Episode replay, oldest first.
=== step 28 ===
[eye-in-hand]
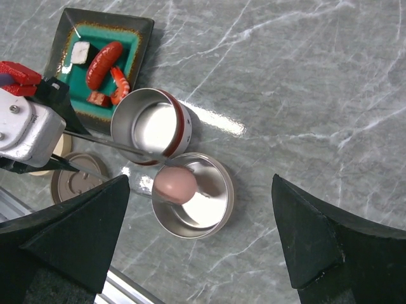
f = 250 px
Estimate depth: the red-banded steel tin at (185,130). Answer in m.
Roughly 0.359 metres
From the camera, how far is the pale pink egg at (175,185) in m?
Roughly 0.297 metres
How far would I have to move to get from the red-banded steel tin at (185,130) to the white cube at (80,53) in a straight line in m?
Roughly 0.252 metres
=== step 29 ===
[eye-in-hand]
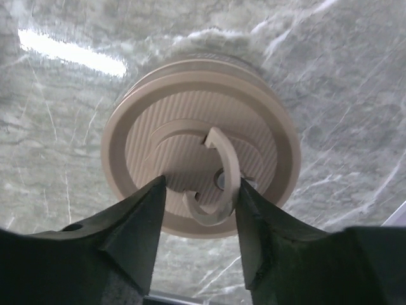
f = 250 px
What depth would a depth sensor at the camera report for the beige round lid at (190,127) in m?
Roughly 0.133 metres
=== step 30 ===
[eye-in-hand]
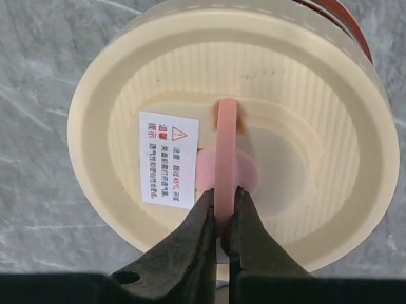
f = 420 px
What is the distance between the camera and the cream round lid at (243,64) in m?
Roughly 0.125 metres
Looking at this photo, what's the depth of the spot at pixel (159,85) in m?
Roughly 0.135 metres
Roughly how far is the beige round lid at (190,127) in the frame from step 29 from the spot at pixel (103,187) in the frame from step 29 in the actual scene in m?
Roughly 0.145 metres
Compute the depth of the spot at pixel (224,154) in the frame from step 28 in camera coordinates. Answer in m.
Roughly 0.376 metres
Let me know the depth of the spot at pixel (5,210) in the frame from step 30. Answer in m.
Roughly 0.312 metres
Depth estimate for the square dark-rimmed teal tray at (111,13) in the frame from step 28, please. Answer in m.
Roughly 0.437 metres
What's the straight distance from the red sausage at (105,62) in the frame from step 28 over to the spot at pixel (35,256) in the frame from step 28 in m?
Roughly 0.414 metres
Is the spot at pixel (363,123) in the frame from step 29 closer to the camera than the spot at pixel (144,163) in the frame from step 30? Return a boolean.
False
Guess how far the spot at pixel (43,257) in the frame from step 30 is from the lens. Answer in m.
Roughly 0.337 metres
